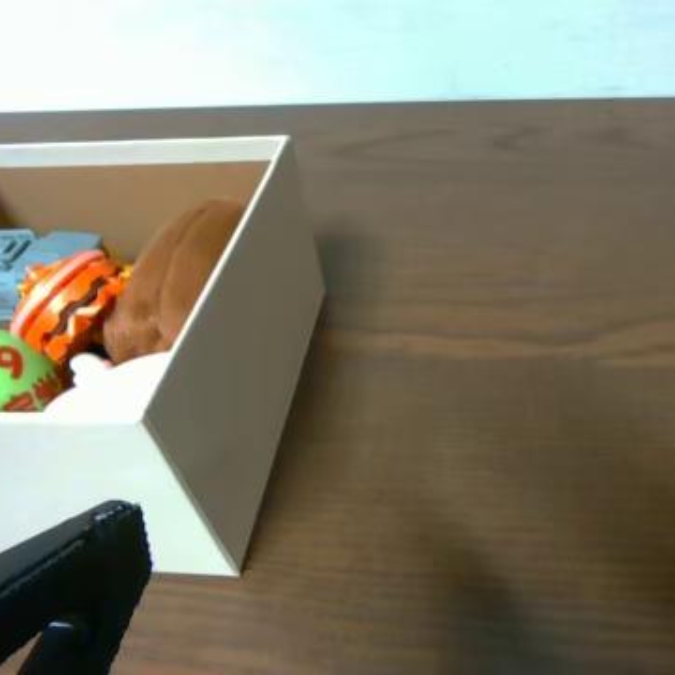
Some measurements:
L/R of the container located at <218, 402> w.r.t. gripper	Left
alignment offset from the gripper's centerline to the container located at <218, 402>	Left: 8.0 centimeters; down: 4.7 centimeters
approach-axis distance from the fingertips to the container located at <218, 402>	12.6 centimeters
